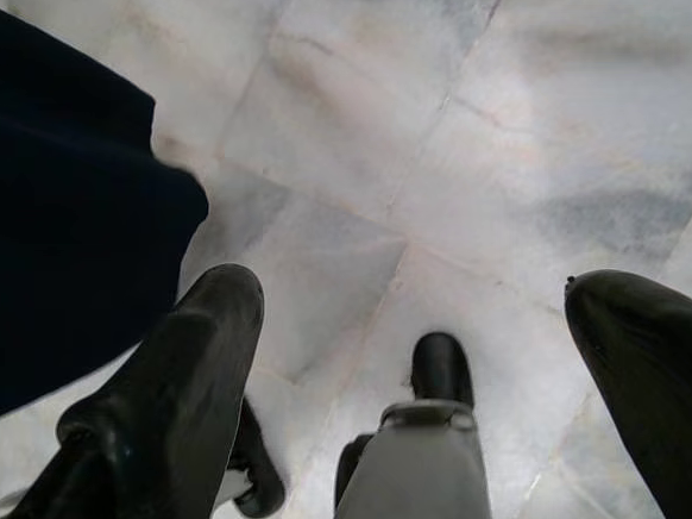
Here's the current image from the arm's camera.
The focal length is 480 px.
How far does the point at [334, 273] sit from the point at [587, 177]?
[A] 64 inches
[B] 6 inches
[C] 13 inches
[D] 29 inches
C
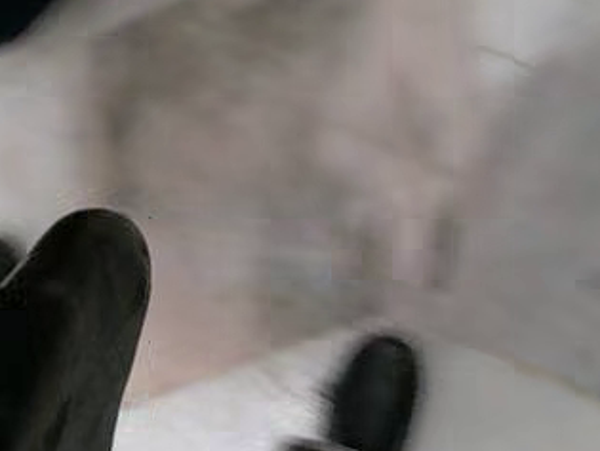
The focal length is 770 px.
How far does the point at [387, 322] sit from the point at [61, 286]?
[A] 22 inches
[B] 13 inches
[C] 4 inches
[D] 7 inches
A
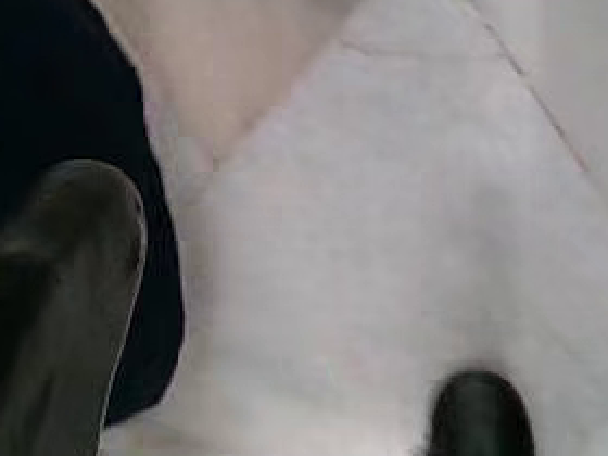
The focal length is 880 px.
How far does the point at [394, 131] sit from the point at [361, 192]?
[A] 7 inches
[B] 14 inches
[C] 4 inches
[D] 2 inches
D
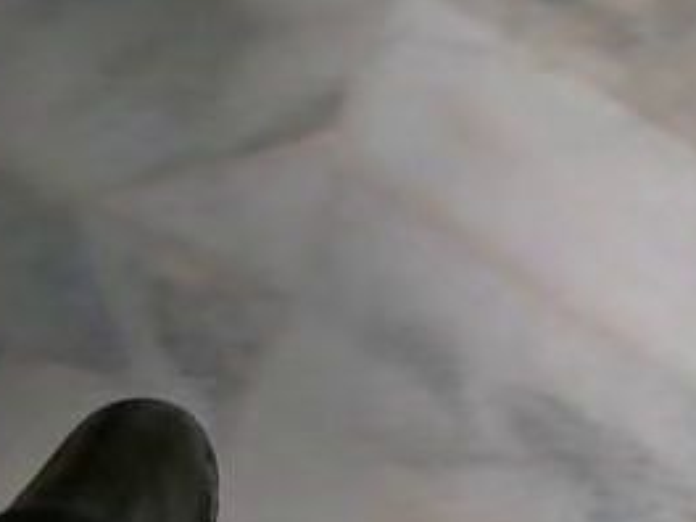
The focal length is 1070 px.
How far does the point at [460, 515] sit from the point at [301, 112]?
[A] 6 inches
[B] 11 inches
B
